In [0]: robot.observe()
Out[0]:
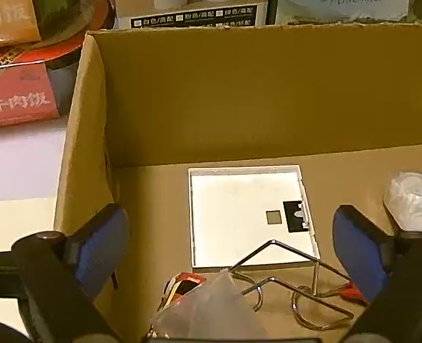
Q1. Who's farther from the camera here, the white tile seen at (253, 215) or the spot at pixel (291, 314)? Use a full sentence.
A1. Between the white tile seen at (253, 215) and the spot at pixel (291, 314), the one lying at greater depth is the white tile seen at (253, 215).

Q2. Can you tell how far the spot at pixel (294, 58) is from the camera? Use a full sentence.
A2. The camera sees the spot at pixel (294, 58) at a depth of 300 mm.

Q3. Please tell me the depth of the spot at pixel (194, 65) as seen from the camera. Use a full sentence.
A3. The camera depth at the spot at pixel (194, 65) is 294 mm.

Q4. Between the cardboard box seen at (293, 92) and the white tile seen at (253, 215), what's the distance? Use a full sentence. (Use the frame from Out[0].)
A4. The distance of the cardboard box seen at (293, 92) from the white tile seen at (253, 215) is about 94 mm.

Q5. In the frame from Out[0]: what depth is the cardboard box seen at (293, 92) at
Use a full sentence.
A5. The depth of the cardboard box seen at (293, 92) is 323 mm.

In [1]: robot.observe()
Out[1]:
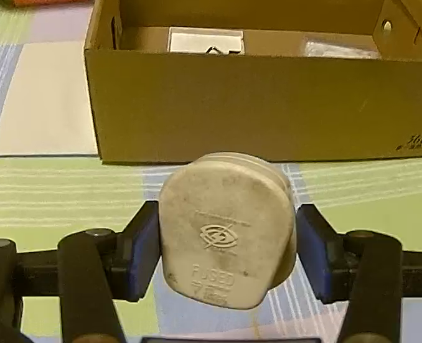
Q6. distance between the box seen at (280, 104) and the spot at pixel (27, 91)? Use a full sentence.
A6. Measured point to point, the box seen at (280, 104) and the spot at pixel (27, 91) are 270 mm apart.

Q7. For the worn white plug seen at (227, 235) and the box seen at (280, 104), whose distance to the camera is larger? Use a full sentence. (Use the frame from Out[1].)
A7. Of the two, the worn white plug seen at (227, 235) and the box seen at (280, 104), the farther is the box.

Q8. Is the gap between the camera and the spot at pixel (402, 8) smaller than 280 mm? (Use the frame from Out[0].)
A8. Nope

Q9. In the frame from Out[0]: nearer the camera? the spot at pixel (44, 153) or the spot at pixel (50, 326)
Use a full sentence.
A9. Between the spot at pixel (44, 153) and the spot at pixel (50, 326), the one that comes first in depth is the spot at pixel (50, 326).

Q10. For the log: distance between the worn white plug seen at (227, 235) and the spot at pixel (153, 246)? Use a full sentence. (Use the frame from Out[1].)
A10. The worn white plug seen at (227, 235) and the spot at pixel (153, 246) sit about 22 mm from each other.

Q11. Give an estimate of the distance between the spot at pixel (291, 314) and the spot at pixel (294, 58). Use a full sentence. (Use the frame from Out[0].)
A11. The distance of the spot at pixel (291, 314) from the spot at pixel (294, 58) is about 169 mm.

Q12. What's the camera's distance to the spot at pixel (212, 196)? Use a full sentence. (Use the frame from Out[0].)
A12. The distance from the camera to the spot at pixel (212, 196) is 350 mm.

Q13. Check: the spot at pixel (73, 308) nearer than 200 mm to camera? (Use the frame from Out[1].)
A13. Yep

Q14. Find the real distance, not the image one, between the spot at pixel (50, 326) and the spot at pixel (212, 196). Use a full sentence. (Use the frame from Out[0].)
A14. The vector from the spot at pixel (50, 326) to the spot at pixel (212, 196) has a length of 282 mm.

